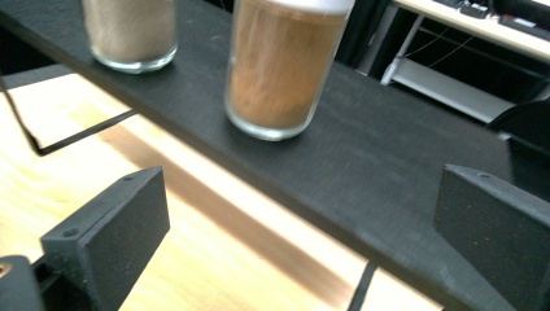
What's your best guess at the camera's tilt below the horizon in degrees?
About 41 degrees.
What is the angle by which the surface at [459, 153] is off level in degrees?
About 0 degrees.
